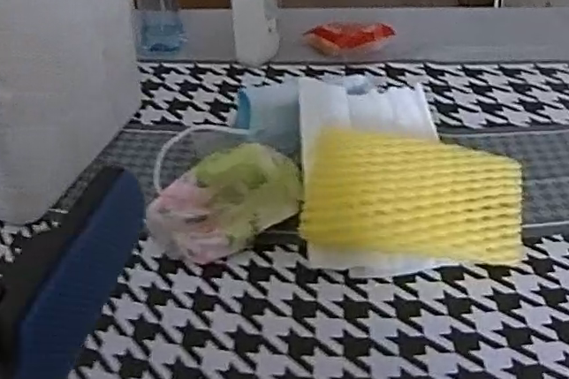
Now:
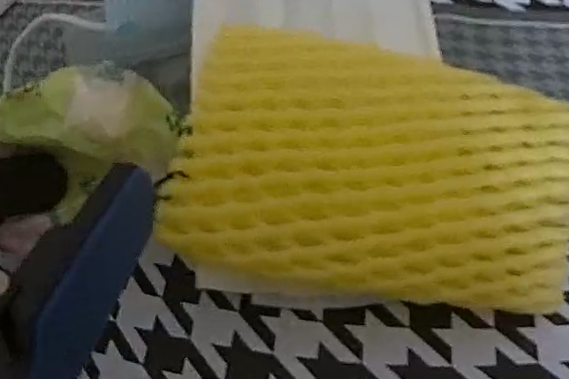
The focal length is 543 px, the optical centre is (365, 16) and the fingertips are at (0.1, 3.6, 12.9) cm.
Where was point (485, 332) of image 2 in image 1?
[484, 280]
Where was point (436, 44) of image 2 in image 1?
[438, 140]
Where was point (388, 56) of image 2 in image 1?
[419, 142]
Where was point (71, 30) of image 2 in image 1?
[205, 140]
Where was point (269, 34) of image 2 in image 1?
[350, 133]
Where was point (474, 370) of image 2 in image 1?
[481, 297]
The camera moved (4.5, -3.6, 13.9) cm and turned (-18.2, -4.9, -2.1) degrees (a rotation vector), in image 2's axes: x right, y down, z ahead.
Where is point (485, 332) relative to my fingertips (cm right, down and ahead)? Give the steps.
Match in image 1: (484, 280)
Lens distortion: noticeable, but triangulation still works here
With the camera's turn undone = (484, 280) rotated by (18.2, 4.9, 2.1) degrees = (514, 97)
Parallax in y = 97 - 332 = -235 px
Pixels from centre = 97 - 16 = 81 px
Depth = (focal length × move down - pixels from centre × move ahead) / parallax = (543 × (-3.6) - 81 × 13.9) / (-235) = (-1954.8 - 1125.9) / (-235) = -3080.7 / (-235) = 13.1 cm
Right of the camera ≈ 3.4 cm
Down from the camera ≈ 8.9 cm
Offset = (right, down, depth) - fingertips = (3.4, 8.9, 13.1) - (0.1, 3.6, 12.9) = (3.3, 5.3, 0.2) cm
Between the fingers? no
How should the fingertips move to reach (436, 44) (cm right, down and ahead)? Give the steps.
Match in image 1: (438, 140)
Lens distortion: small
With the camera's turn undone = (438, 140) rotated by (18.2, 4.9, 2.1) degrees = (483, -31)
Parallax in y = -31 - 44 = -75 px
Pixels from centre = -31 - 16 = -47 px
Depth = (focal length × move down - pixels from centre × move ahead) / parallax = (543 × (-3.6) - (-47) × 13.9) / (-75) = (-1954.8 - (-653.3)) / (-75) = -1301.5 / (-75) = 17.4 cm
Right of the camera = (x - centre x) × depth / focal length = (436 - 365) × 17.4 / 543 = 2.3 cm
Down from the camera = (y - centre y) × depth / focal length = (44 - 16) × 17.4 / 543 = 0.9 cm
Offset = (right, down, depth) - fingertips = (2.3, 0.9, 17.4) - (0.1, 3.6, 12.9) = (2.2, -2.7, 4.5) cm
Between the fingers? no
